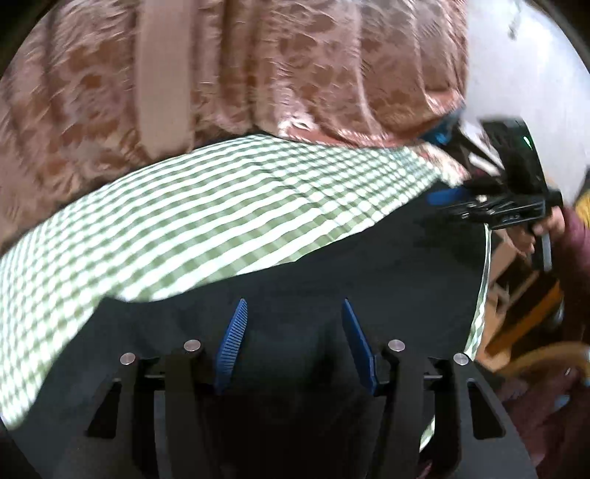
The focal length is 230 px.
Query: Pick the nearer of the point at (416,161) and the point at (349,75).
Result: I'd say the point at (349,75).
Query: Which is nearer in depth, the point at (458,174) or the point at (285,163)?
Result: Pretty sure it's the point at (285,163).
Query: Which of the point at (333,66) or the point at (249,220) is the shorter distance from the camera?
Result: Closer: the point at (249,220)
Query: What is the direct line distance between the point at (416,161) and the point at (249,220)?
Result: 57.4cm or so.
